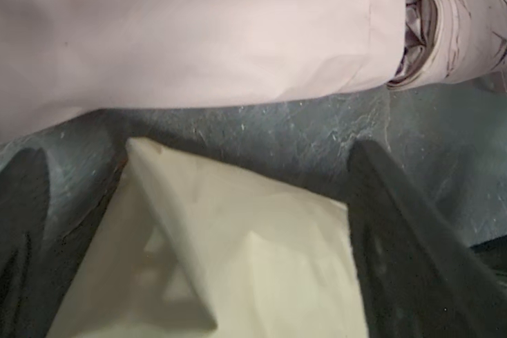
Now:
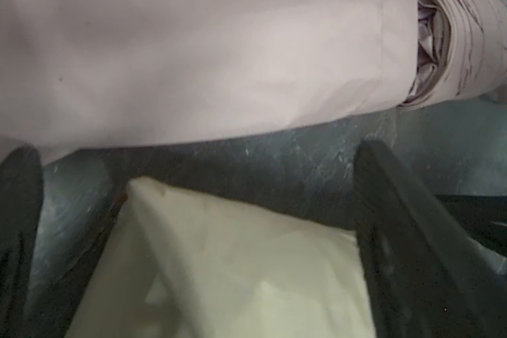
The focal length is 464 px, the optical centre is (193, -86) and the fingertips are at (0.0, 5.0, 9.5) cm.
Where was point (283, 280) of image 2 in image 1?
[271, 233]
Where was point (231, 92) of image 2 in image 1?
[223, 63]
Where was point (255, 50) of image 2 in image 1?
[246, 25]
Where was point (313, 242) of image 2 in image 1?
[301, 203]
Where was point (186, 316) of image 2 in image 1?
[180, 260]
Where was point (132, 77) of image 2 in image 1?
[131, 46]
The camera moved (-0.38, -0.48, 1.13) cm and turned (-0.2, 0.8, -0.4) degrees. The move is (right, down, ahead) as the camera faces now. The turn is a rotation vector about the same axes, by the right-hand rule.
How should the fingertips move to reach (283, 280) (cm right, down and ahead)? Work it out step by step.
In image 1: (271, 233)
Lens distortion: small
Corrected for the turn = (271, 233) rotated by (0.2, -0.8, 0.4) degrees = (262, 230)
Shift in y = 230 - 280 = -50 px
Pixels from centre = 230 - (-86) = 316 px
Depth = (focal length · move down - pixels from centre · move ahead) / shift = (464 · (-0.48) - 316 · 1.13) / (-50) = (-222.72 - 357.08) / (-50) = -579.8 / (-50) = 11.6 cm
Right of the camera ≈ 2.3 cm
Down from the camera ≈ 8.6 cm
Offset = (right, down, depth) - fingertips = (2.3, 8.6, 11.6) - (0.0, 5.0, 9.5) = (2.3, 3.6, 2.1) cm
Would closing now pinch that exact spot? no
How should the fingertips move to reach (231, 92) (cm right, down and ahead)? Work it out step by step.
In image 1: (223, 63)
Lens distortion: small
Corrected for the turn = (223, 63) rotated by (0.2, -0.8, 0.4) degrees = (215, 61)
Shift in y = 61 - 92 = -31 px
Pixels from centre = 61 - (-86) = 147 px
Depth = (focal length · move down - pixels from centre · move ahead) / shift = (464 · (-0.48) - 147 · 1.13) / (-31) = (-222.72 - 166.11) / (-31) = -388.83 / (-31) = 12.5 cm
Right of the camera ≈ 1.0 cm
Down from the camera ≈ 4.5 cm
Offset = (right, down, depth) - fingertips = (1.0, 4.5, 12.5) - (0.0, 5.0, 9.5) = (1.0, -0.5, 3.0) cm
Would closing now pinch that exact spot? no
